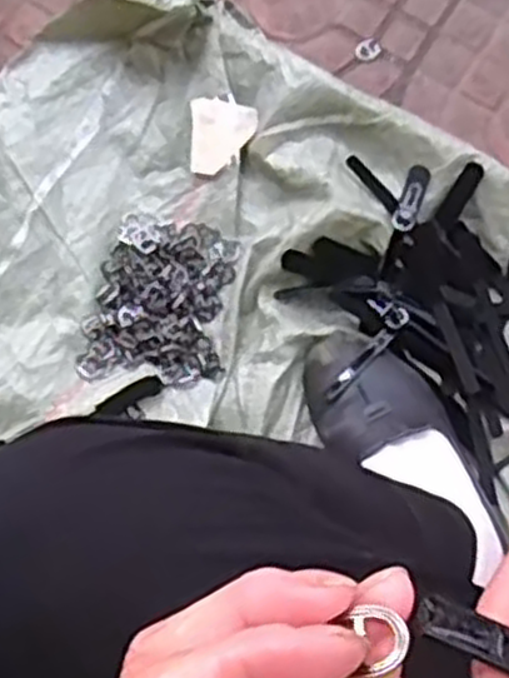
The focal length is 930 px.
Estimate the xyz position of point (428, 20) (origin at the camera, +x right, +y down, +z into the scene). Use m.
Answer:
(0.150, -0.273, 0.819)

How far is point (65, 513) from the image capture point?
30.6 centimetres

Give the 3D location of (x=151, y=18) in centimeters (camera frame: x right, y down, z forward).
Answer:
(-8.0, -25.1, 75.5)

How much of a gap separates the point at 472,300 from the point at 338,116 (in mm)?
179

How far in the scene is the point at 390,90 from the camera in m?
0.802

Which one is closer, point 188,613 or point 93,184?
point 188,613

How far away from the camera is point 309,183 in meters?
0.748

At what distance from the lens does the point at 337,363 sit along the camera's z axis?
2.355 ft

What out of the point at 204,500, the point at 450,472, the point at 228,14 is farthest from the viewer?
the point at 228,14

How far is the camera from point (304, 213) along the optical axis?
0.745 meters

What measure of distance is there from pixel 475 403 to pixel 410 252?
128 mm

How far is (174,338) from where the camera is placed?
2.497ft

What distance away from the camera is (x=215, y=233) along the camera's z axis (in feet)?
2.570

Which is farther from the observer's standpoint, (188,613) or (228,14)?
(228,14)

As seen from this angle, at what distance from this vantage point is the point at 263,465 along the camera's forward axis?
13.62 inches

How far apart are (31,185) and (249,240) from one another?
18.3 cm

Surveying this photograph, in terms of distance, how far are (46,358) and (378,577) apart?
22.76 inches

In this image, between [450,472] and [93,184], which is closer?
[450,472]

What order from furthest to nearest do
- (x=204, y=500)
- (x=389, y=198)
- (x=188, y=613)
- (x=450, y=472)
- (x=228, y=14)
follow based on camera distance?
(x=228, y=14), (x=389, y=198), (x=450, y=472), (x=204, y=500), (x=188, y=613)

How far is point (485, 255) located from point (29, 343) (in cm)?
37.3

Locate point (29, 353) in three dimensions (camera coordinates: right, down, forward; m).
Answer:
(-0.182, 0.012, 0.760)

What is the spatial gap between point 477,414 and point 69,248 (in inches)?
14.00

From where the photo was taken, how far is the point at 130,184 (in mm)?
800
